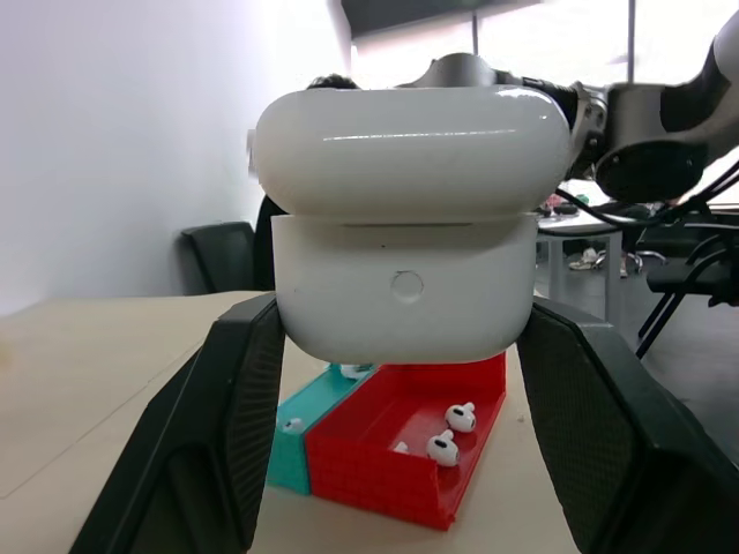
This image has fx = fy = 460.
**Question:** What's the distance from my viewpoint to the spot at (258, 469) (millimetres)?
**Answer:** 74mm

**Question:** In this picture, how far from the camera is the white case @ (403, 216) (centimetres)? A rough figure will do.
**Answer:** 8cm

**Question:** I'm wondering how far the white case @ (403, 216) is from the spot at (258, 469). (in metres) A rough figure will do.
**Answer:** 0.05m

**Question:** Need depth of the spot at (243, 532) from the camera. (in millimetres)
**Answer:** 68mm

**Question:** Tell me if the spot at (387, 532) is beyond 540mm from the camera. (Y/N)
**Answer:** N

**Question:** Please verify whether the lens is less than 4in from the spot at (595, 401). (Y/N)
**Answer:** Y

